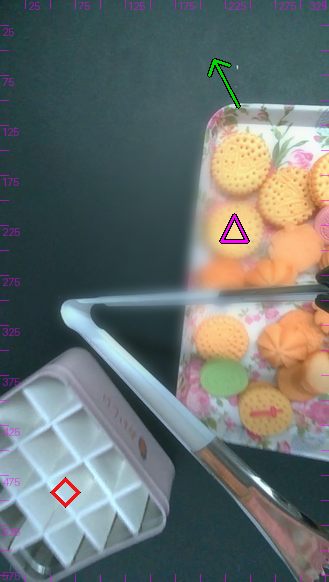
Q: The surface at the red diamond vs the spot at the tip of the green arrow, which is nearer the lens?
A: the spot at the tip of the green arrow
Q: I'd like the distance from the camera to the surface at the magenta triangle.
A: about 259 mm
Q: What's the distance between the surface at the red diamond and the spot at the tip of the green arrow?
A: about 424 mm
